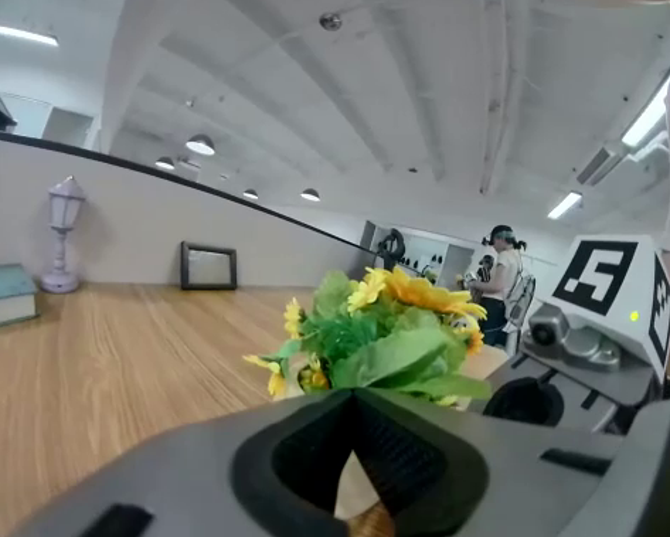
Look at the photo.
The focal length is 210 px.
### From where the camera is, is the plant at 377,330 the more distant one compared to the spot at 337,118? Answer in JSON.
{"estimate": false}

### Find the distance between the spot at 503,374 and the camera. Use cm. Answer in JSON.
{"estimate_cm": 12.9}

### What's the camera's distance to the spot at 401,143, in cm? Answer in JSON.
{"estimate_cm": 390.4}

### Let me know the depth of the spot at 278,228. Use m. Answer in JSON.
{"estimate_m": 0.703}

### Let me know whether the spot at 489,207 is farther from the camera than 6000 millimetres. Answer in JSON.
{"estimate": false}

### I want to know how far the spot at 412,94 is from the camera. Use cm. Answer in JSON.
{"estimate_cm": 253.8}

